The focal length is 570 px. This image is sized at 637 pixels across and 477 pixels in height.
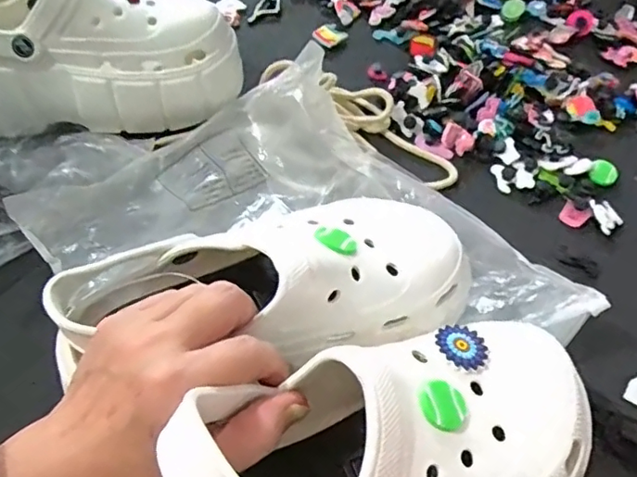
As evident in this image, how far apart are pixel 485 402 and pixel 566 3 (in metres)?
0.519

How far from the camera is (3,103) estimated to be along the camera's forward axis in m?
0.477

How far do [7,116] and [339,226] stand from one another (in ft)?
1.076

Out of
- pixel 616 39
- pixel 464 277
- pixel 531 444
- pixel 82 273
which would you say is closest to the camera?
pixel 531 444

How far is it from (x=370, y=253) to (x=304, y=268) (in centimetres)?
5.6

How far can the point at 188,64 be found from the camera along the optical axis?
47.3cm

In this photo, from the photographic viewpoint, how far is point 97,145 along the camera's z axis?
1.595 ft

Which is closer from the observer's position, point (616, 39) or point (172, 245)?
point (172, 245)

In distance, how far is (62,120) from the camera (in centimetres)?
50.3

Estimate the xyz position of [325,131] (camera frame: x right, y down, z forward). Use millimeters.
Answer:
(6, -81, 446)

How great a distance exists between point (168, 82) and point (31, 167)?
137 millimetres

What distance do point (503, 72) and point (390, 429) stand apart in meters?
0.401

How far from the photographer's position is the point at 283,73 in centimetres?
48.9

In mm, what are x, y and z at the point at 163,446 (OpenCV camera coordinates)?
(-57, 77, 204)

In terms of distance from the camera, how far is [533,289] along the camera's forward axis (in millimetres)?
372

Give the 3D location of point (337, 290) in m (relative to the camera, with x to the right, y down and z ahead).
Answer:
(0.010, 0.028, 0.295)

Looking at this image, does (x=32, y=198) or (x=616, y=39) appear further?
(x=616, y=39)

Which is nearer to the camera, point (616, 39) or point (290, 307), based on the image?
point (290, 307)

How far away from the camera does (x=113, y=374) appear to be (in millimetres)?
236

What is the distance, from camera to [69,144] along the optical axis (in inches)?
19.08

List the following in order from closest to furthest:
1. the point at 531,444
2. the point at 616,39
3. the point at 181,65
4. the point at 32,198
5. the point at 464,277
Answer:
the point at 531,444
the point at 464,277
the point at 32,198
the point at 181,65
the point at 616,39

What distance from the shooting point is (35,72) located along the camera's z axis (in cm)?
47.0

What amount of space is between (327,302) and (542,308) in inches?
6.08
